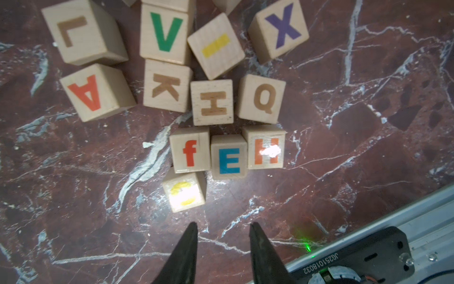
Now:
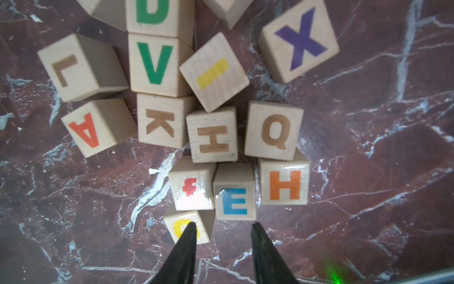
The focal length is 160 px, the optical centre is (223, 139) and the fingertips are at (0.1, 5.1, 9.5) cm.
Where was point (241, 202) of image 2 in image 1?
[235, 161]
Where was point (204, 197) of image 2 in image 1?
[203, 159]
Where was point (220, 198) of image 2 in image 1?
[217, 158]
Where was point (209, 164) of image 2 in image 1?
[208, 127]
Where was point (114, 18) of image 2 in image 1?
out of view
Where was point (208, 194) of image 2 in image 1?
[206, 156]
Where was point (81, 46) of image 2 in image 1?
[92, 9]
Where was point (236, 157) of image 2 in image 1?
[232, 120]
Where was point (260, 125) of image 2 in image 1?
[253, 92]
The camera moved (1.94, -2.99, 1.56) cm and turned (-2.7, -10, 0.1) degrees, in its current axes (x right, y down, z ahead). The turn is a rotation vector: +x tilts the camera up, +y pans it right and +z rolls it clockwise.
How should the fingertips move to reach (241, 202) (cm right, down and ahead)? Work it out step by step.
Match in image 1: (235, 161)
Lens distortion: small
With the camera's turn undone = (235, 161) rotated by (2.7, 10, -0.1) degrees = (264, 154)
Disparity in y = 154 - 202 = -48 px
Pixels from centre = 154 - 139 = 15 px
Depth = (focal length * move down - pixels from centre * move ahead) / disparity = (160 * (-2.99) - 15 * 1.56) / (-48) = (-478.4 - 23.4) / (-48) = -501.8 / (-48) = 10.5 cm
Right of the camera: about 1.2 cm
Down from the camera: about 3.9 cm
From the fingertips = (right, down, depth) - fingertips = (1.2, 3.9, 10.5) - (0.1, 5.1, 9.5) = (1.1, -1.2, 1.0) cm
Between the fingers? maybe
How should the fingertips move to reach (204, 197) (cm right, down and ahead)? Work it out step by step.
Match in image 1: (203, 159)
Lens distortion: small
With the camera's turn undone = (203, 159) rotated by (2.7, 10, -0.1) degrees = (231, 151)
Disparity in y = 151 - 197 = -46 px
Pixels from centre = 151 - 139 = 12 px
Depth = (focal length * move down - pixels from centre * move ahead) / disparity = (160 * (-2.99) - 12 * 1.56) / (-46) = (-478.4 - 18.72) / (-46) = -497.12 / (-46) = 10.8 cm
Right of the camera: about -1.3 cm
Down from the camera: about 3.7 cm
From the fingertips = (right, down, depth) - fingertips = (-1.3, 3.7, 10.8) - (0.1, 5.1, 9.5) = (-1.4, -1.4, 1.3) cm
Between the fingers? no
